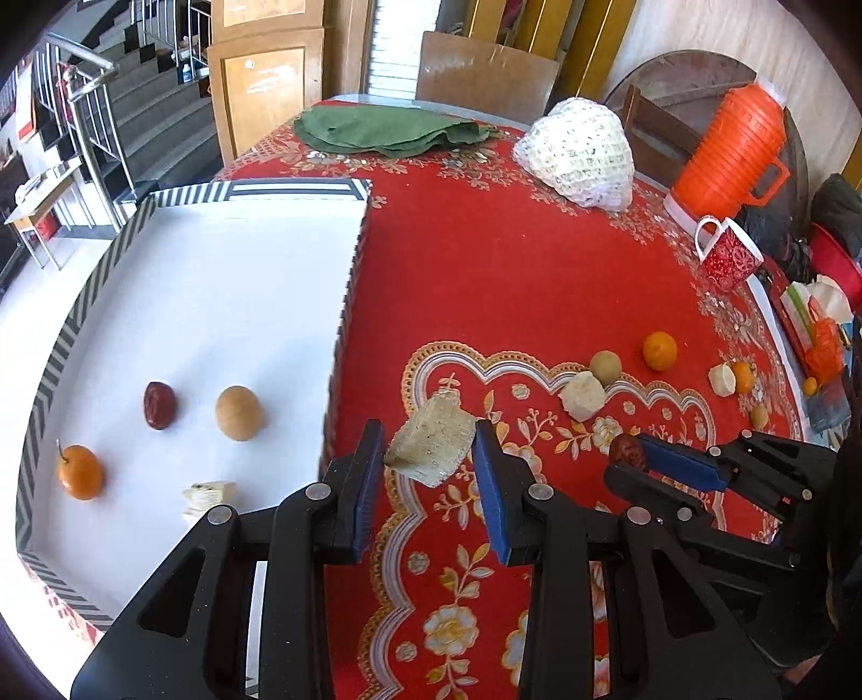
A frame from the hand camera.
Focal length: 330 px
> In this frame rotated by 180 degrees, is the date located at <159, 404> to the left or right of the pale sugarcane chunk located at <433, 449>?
right
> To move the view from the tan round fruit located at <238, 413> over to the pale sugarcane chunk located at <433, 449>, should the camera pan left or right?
right
